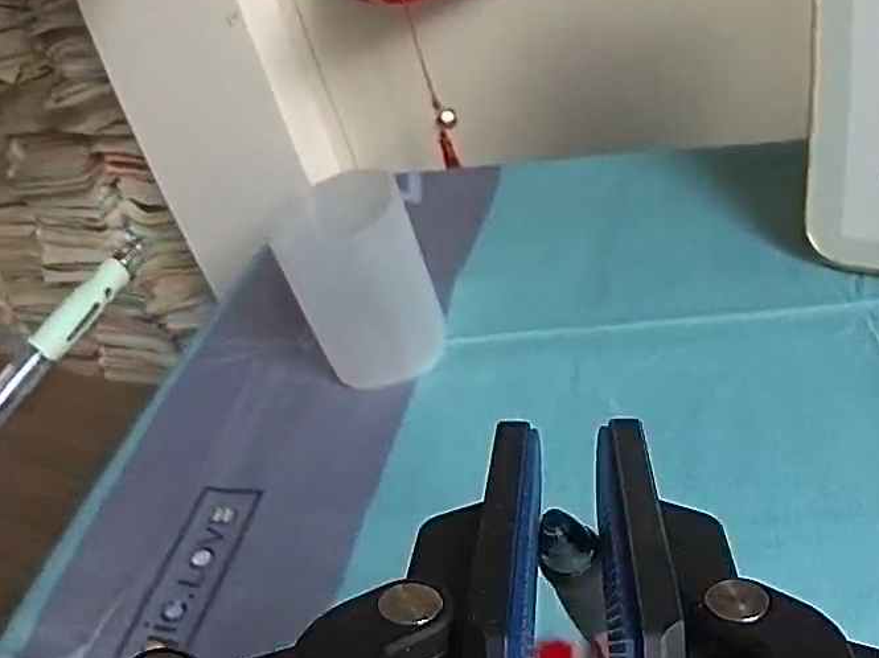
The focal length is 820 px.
Quick check: width of the frosted white plastic cup?
Answer: roughly 6.8 cm
Before I go further, how long is the frosted white plastic cup?
Answer: I make the frosted white plastic cup about 11.4 cm.
What's the distance to the frosted white plastic cup from the camera position?
Answer: Maybe 37.7 cm.
